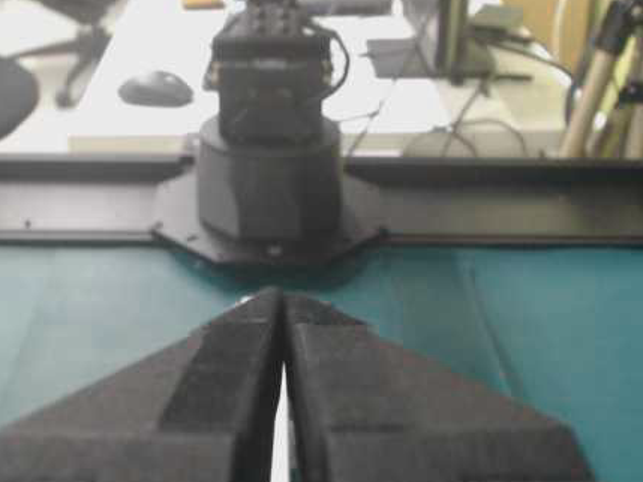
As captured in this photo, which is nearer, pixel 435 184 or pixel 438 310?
pixel 438 310

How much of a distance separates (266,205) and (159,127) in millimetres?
497

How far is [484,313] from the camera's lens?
68.4 cm

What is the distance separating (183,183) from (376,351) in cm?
69.1

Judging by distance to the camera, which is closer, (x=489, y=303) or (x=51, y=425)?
(x=51, y=425)

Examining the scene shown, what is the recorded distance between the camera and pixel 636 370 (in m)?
0.63

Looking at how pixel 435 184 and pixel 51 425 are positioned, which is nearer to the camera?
pixel 51 425

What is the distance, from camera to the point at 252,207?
688 millimetres

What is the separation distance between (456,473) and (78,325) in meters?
0.59

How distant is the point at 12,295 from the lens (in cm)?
67.1

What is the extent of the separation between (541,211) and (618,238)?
80mm

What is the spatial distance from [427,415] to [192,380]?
2.7cm

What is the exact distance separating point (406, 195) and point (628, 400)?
1.028 ft

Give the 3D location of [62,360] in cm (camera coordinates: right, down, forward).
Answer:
(-16.5, 7.6, 61.0)

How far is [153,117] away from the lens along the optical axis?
3.859 ft

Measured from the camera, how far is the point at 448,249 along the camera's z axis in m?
0.76

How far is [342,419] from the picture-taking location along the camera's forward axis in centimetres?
9.5

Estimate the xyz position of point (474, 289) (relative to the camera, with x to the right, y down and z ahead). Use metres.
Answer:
(0.111, 0.035, 0.712)

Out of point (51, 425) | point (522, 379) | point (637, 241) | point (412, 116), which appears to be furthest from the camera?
point (412, 116)

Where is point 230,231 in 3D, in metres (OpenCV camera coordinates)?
(-0.066, -0.007, 0.706)

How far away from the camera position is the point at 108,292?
0.69 metres

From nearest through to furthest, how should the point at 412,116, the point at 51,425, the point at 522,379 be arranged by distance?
the point at 51,425 → the point at 522,379 → the point at 412,116

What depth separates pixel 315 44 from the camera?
640 mm
